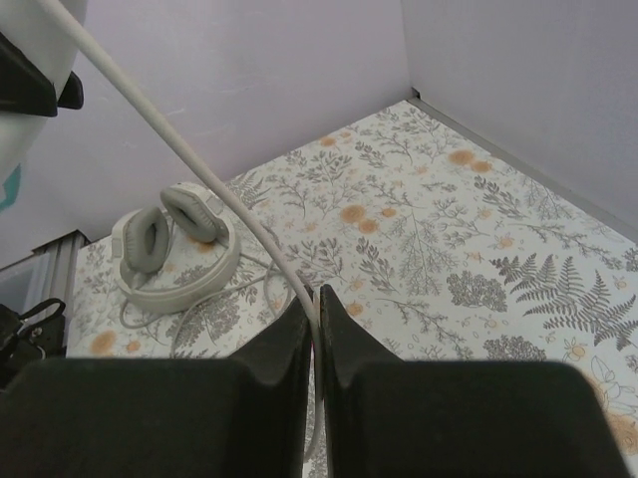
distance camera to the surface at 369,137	29 inches.
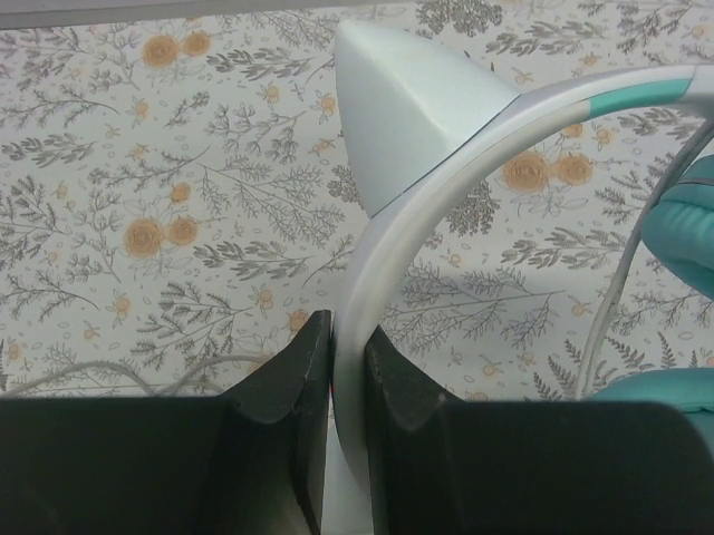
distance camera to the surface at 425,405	3 inches.
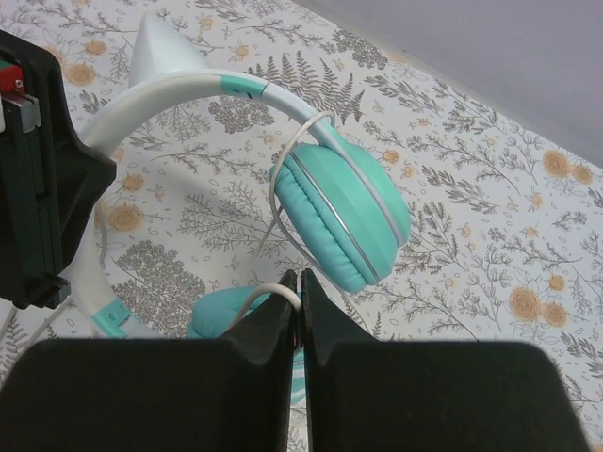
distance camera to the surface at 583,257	18 inches.
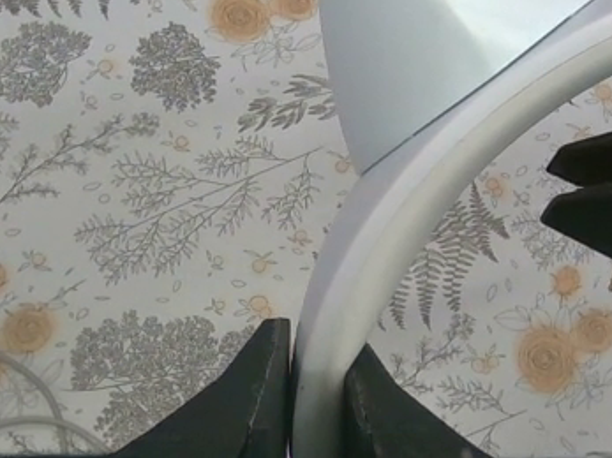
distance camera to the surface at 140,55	18 inches.
